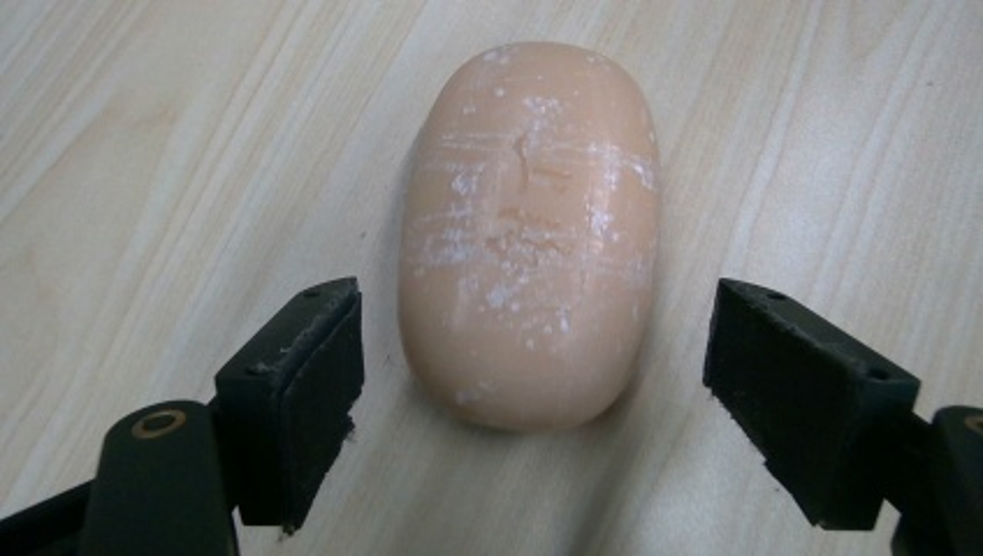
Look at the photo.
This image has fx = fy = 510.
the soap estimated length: 0.090 m
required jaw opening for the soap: 0.056 m
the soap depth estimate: 0.104 m
